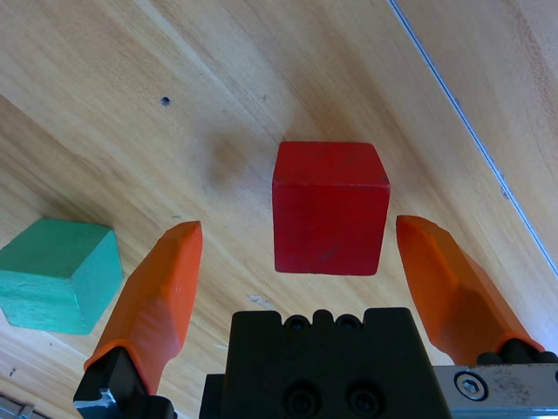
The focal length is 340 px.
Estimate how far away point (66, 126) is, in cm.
15.4
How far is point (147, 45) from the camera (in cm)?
13.3
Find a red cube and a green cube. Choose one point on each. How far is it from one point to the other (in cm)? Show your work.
Red cube: pixel (330, 208), depth ≈ 11.9 cm
Green cube: pixel (56, 276), depth ≈ 14.9 cm
Gap across the image ≈ 11.9 cm
Depth gap = 14.9 - 11.9 = 3.0 cm
Straight-line distance = √(gap across the image² + depth gap²) = √(11.9² + 3.0²) = 12.3 cm
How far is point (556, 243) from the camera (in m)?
0.166
